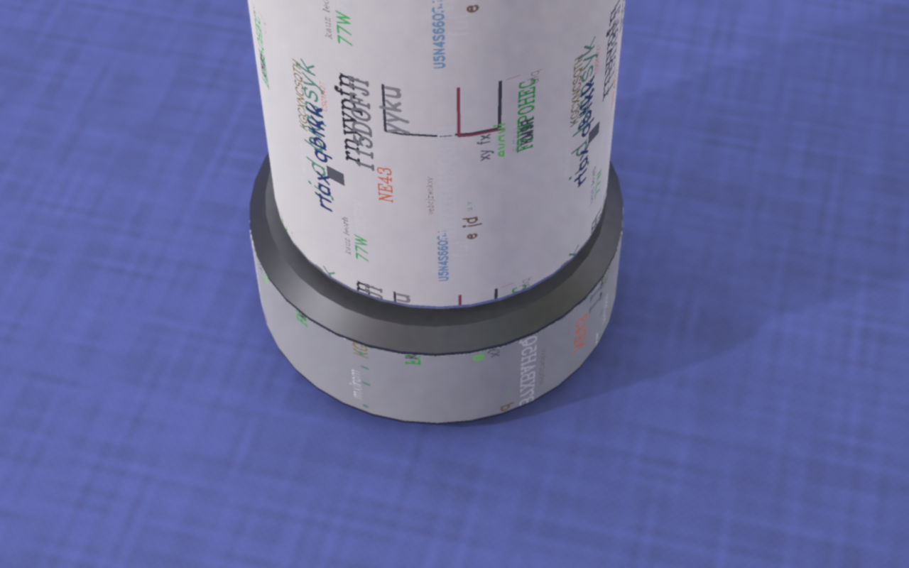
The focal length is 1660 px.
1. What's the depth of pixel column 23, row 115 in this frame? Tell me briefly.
Roughly 17.3 inches.
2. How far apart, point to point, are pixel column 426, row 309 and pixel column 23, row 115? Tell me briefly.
About 5.8 inches, straight-line.
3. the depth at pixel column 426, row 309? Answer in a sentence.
It's roughly 13.9 inches from the lens.
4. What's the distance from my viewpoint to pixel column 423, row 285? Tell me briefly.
About 13.4 inches from the camera.
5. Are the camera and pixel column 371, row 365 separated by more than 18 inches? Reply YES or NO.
NO
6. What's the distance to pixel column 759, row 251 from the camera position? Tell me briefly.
Approximately 16.0 inches.
